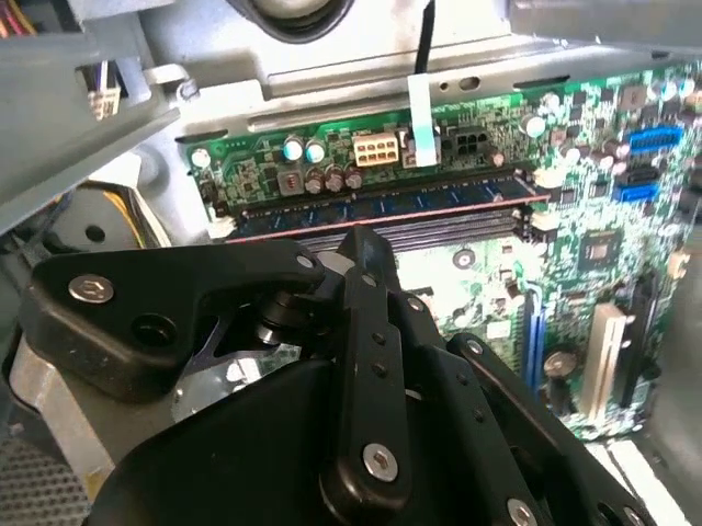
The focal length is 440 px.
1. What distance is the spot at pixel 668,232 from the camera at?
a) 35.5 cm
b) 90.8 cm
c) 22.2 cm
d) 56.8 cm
c
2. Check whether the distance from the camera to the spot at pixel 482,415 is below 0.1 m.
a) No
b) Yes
b
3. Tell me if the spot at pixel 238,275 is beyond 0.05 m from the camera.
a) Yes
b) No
a
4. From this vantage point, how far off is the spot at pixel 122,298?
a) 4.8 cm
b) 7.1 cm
b
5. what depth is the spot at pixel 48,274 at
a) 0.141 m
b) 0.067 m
b
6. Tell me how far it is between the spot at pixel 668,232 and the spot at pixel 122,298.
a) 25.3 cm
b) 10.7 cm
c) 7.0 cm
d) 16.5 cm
a
